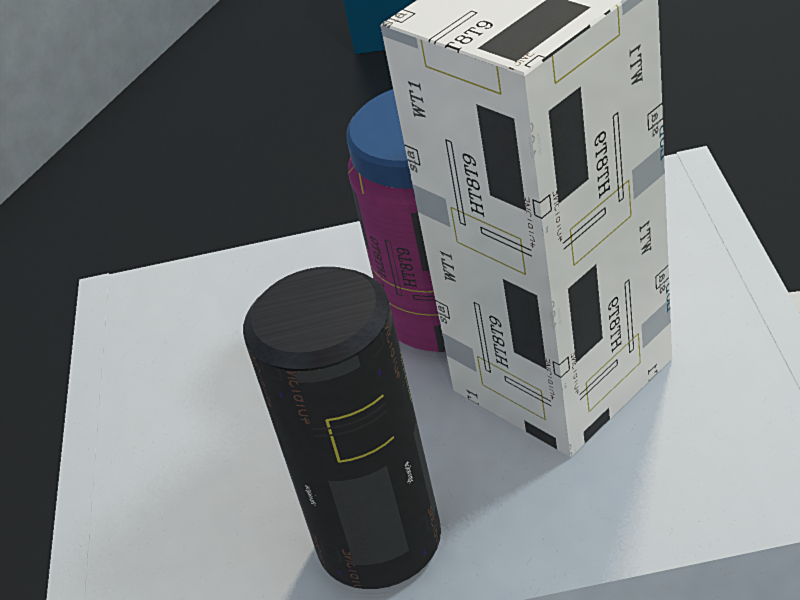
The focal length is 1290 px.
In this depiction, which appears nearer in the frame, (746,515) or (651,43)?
(651,43)

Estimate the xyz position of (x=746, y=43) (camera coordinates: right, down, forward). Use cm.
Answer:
(90.5, -67.0, 335.9)

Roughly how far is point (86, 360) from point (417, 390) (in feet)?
0.59

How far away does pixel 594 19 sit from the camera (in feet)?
1.48

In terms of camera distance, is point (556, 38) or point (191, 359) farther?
point (191, 359)

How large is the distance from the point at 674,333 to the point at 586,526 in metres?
0.12

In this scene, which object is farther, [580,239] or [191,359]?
[191,359]

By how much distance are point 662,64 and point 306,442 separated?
3.05 meters

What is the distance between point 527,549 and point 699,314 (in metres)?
0.16

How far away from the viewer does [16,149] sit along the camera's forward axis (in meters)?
3.40

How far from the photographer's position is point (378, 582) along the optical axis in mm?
516

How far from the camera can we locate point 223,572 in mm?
543

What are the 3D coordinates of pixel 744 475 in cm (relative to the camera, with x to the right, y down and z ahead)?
(14.3, 7.3, 53.6)

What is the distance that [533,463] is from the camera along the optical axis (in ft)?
1.84

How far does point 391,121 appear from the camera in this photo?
57.0 cm

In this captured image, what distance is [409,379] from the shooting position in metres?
0.61

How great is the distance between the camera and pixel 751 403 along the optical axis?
0.56 metres

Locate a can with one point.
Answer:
(345,423)
